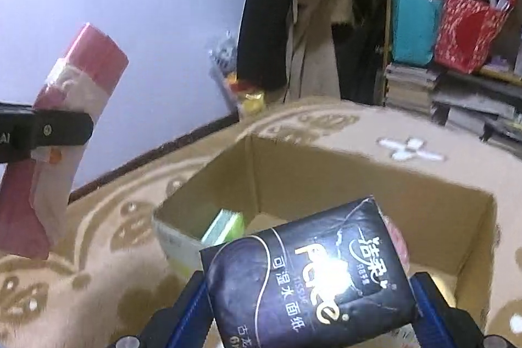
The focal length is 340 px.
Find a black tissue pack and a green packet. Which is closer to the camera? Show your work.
Black tissue pack: pixel (310, 283), depth ≈ 10.4 cm
Green packet: pixel (225, 226), depth ≈ 30.4 cm
Comparison: 10.4 < 30.4
Answer: black tissue pack
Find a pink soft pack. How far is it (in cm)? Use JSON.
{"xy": [24, 208], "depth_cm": 12.9}
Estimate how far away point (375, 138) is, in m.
0.563
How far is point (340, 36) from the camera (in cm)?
119.8
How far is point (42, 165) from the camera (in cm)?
13.5
